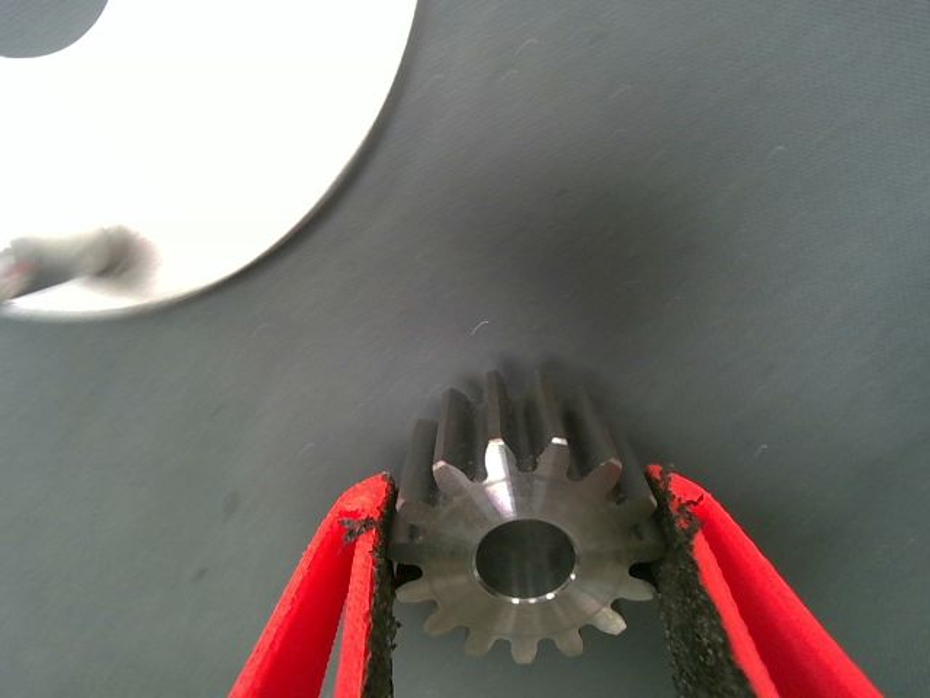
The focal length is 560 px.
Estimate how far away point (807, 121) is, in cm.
9.8
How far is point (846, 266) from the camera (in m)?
0.105
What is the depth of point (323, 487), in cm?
12.5
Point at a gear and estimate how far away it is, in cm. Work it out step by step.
Location: (525, 524)
Opposite edges: (398, 496), (660, 541)
Span in pixels = √((660 − 398)² + (541 − 496)²) = 266 px
True span ≈ 3.9 cm
Depth = focal length × true span ÷ span in pixels = 560 × 3.9 ÷ 266 = 8.2 cm
